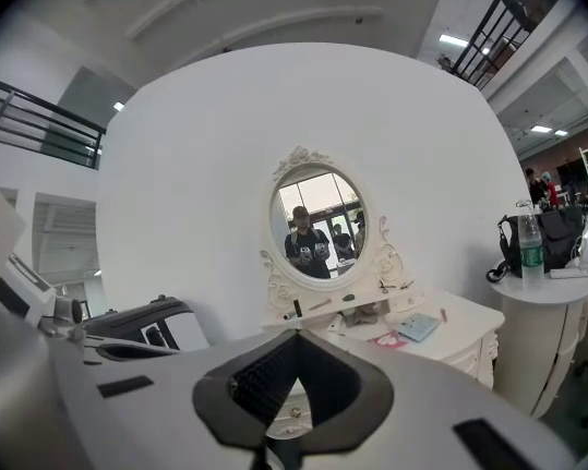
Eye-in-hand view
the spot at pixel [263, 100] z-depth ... 32.9 inches
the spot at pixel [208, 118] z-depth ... 33.8 inches
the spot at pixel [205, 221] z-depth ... 31.6 inches
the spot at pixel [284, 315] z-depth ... 24.8 inches
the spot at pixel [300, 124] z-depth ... 31.2 inches
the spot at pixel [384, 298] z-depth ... 22.1 inches
